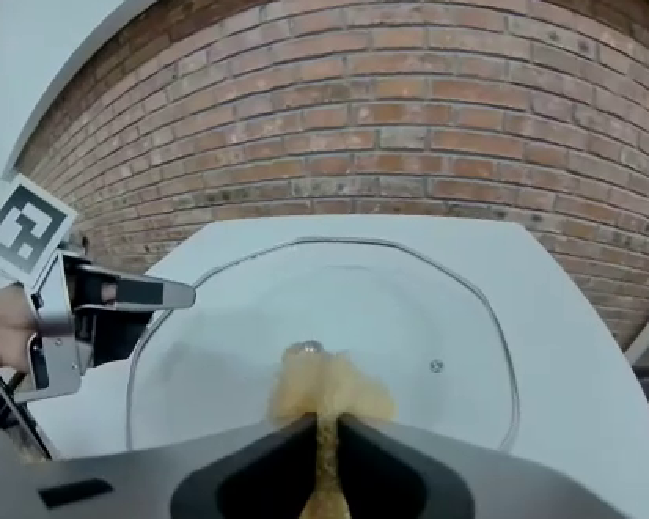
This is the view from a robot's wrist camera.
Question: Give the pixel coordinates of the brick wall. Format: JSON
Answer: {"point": [417, 101]}

